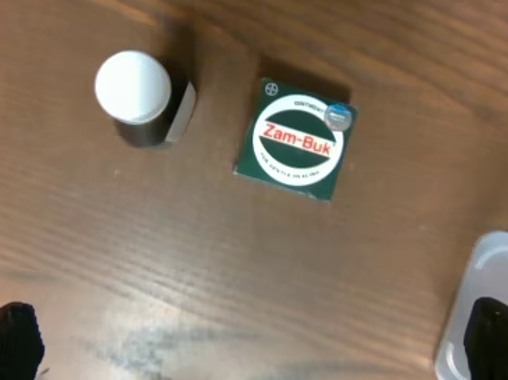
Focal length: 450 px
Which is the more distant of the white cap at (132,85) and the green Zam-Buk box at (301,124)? green Zam-Buk box
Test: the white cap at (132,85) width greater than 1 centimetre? Yes.
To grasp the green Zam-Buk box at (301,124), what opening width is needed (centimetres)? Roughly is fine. 6
